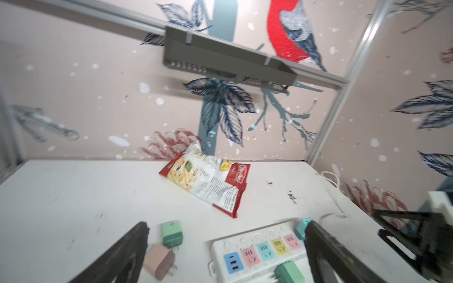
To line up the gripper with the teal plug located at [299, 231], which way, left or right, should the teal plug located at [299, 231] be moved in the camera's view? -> left
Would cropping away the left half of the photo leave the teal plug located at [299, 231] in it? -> yes
